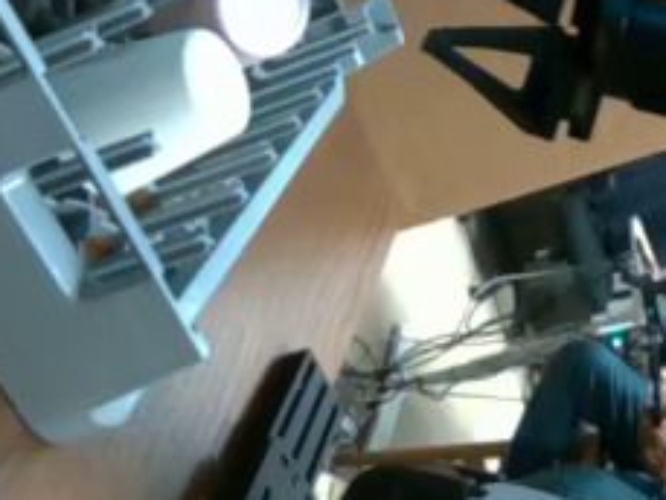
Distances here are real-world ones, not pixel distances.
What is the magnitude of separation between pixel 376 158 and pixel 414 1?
166mm

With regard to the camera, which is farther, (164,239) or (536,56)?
(164,239)

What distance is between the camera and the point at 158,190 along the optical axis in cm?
58.5

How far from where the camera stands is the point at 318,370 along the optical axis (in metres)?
0.705

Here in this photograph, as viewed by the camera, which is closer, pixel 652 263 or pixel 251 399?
pixel 251 399

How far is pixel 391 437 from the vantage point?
2.791 metres

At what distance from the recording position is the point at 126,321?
1.403 ft

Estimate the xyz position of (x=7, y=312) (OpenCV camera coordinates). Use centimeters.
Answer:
(-13.9, 2.7, 43.1)

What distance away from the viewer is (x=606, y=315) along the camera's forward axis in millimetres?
3036

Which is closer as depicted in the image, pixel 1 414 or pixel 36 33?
pixel 1 414

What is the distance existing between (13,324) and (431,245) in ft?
9.724

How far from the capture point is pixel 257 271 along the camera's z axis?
0.694 meters

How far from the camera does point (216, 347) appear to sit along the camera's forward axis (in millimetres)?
621

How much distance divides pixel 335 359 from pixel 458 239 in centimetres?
276.7

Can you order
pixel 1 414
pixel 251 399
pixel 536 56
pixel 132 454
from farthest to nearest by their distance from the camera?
pixel 251 399 > pixel 132 454 > pixel 536 56 > pixel 1 414

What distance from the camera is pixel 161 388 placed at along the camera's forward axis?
0.557m

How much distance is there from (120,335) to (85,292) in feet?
0.079

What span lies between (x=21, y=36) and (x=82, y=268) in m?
0.105

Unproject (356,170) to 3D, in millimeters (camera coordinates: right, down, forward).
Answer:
(25, -77, 917)

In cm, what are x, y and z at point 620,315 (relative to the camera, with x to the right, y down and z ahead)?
(92.2, 20.9, 293.7)

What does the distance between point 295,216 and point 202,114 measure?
301 millimetres

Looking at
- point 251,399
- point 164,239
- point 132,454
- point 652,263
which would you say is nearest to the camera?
point 132,454

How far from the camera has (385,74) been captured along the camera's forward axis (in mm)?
945
